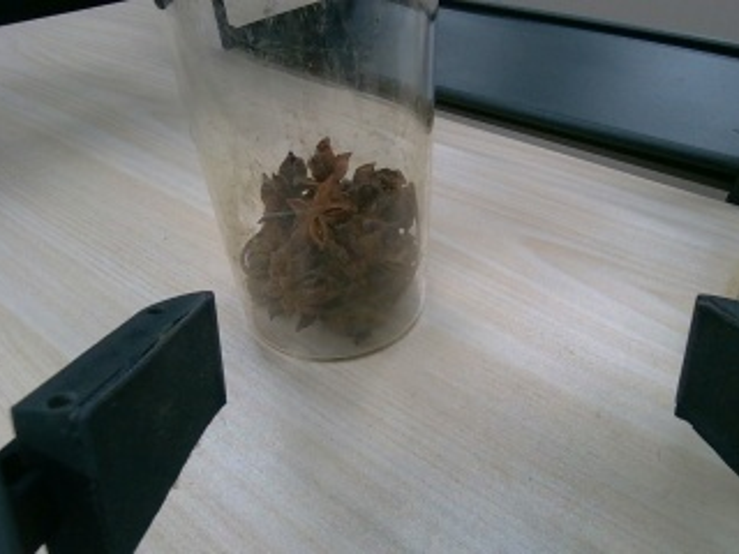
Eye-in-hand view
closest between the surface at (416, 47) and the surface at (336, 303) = surface at (416, 47)
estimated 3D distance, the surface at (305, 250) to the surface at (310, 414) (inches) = 1.9
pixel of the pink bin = Not in the image
